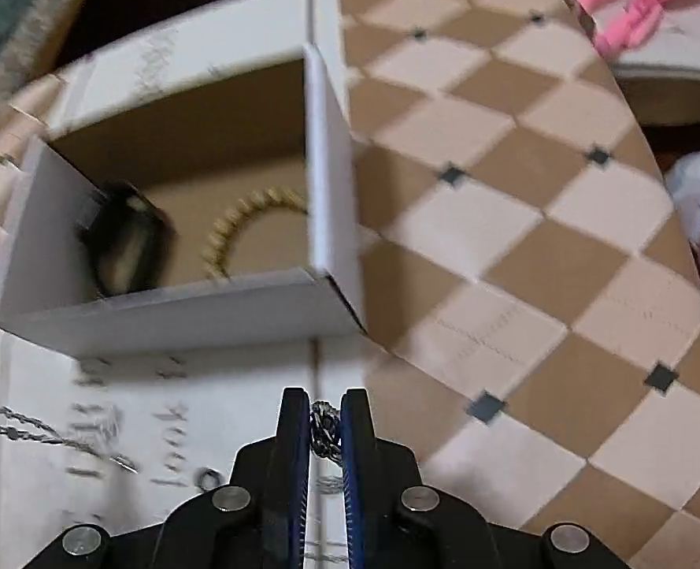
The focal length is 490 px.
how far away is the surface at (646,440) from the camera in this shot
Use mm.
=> 174 mm
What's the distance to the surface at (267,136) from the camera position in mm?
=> 262 mm
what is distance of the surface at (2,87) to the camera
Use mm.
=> 488 mm
